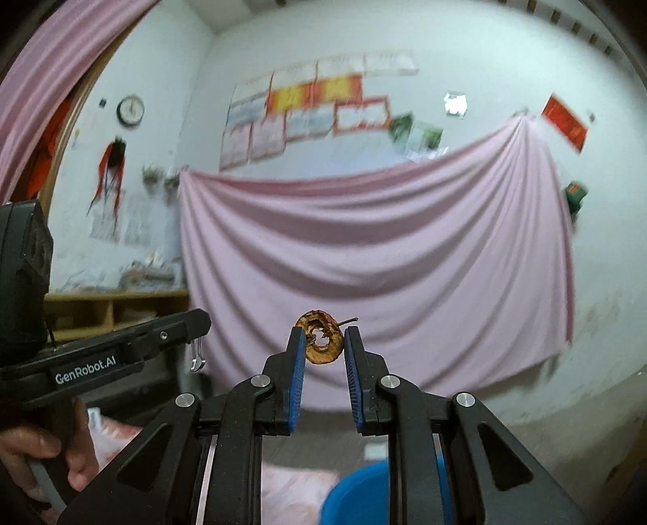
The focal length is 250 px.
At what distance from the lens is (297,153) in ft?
3.61

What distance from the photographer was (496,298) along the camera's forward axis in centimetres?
77.4

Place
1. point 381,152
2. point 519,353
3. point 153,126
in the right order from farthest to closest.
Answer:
point 153,126, point 381,152, point 519,353

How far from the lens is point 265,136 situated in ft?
3.80

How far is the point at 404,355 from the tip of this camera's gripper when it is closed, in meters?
0.85

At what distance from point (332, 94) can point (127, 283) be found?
1398mm

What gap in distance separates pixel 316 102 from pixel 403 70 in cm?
52.1

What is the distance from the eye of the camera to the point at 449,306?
33.32 inches

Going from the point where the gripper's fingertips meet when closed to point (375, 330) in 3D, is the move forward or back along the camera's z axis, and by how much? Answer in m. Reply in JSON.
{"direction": "forward", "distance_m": 0.781}

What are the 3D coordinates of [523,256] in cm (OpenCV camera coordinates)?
(80.3, -5.1, 74.6)

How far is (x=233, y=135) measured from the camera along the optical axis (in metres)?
1.22

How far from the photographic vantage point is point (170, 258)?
4.163 ft

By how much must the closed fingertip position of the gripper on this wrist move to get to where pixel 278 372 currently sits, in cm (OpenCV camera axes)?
(-1.6, 0.1, -4.6)

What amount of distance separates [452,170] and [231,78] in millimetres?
1540

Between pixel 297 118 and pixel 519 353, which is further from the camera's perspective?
pixel 297 118

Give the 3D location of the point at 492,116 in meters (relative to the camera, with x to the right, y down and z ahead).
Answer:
(0.851, -0.756, 0.834)

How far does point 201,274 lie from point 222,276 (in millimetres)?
121

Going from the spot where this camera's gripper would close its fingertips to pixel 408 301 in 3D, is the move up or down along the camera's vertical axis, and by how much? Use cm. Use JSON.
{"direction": "down", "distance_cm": 8.4}

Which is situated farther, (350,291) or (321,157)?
(321,157)

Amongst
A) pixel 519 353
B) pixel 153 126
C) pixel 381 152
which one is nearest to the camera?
pixel 519 353

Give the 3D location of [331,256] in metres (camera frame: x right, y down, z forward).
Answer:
(0.043, -0.050, 0.977)

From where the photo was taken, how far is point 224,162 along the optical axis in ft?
4.01

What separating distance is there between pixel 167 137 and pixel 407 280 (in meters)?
1.65

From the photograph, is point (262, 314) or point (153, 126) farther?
point (153, 126)

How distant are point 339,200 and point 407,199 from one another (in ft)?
0.88

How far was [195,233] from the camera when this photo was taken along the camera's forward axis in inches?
43.18

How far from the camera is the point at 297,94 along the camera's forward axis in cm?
112.1
